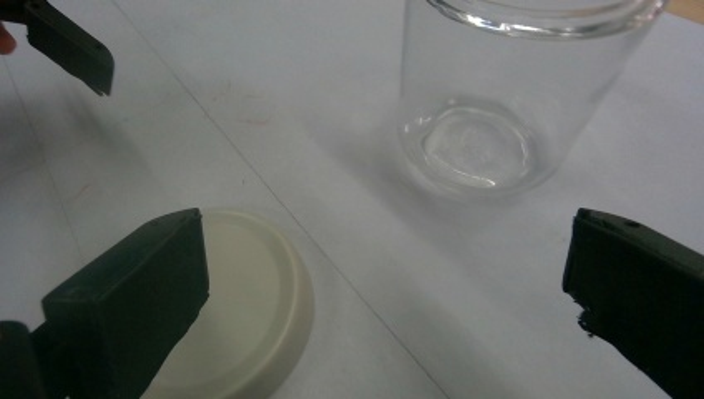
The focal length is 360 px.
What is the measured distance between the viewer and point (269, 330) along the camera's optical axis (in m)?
0.129

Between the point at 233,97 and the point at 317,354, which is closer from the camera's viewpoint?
the point at 317,354

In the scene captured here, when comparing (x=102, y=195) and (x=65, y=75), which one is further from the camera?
(x=65, y=75)

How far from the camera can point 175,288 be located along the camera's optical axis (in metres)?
0.072

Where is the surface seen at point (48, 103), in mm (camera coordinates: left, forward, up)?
(203, 241, 64)

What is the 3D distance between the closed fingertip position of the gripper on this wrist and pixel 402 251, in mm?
56

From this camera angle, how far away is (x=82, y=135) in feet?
0.726

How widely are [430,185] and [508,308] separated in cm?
6.8

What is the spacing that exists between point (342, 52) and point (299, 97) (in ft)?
0.178

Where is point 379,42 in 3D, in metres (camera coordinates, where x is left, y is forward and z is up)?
(-0.020, 0.262, 0.114)

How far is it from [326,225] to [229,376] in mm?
77

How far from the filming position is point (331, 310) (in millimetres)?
150

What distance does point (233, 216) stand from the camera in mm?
158

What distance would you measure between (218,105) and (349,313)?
0.159 m

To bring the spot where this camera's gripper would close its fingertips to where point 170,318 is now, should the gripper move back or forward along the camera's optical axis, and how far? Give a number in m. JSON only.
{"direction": "back", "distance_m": 0.042}

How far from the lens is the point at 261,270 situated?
14.3 cm

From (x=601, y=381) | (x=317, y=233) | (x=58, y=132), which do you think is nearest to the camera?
(x=601, y=381)

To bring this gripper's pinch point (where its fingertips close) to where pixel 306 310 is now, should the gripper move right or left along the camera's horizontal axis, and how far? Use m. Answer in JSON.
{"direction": "left", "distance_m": 0.027}

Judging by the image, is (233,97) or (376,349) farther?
(233,97)

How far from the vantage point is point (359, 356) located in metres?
0.139

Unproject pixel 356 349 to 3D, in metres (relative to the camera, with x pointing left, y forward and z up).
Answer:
(-0.002, 0.141, -0.059)

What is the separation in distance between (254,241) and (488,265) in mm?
101

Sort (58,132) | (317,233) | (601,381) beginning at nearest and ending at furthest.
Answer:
(601,381)
(317,233)
(58,132)

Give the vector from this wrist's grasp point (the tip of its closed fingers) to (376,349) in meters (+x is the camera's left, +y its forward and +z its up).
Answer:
(-0.001, 0.028, -0.052)

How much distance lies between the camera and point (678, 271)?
0.205 ft

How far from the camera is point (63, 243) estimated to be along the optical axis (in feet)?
0.582

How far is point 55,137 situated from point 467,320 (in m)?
0.258
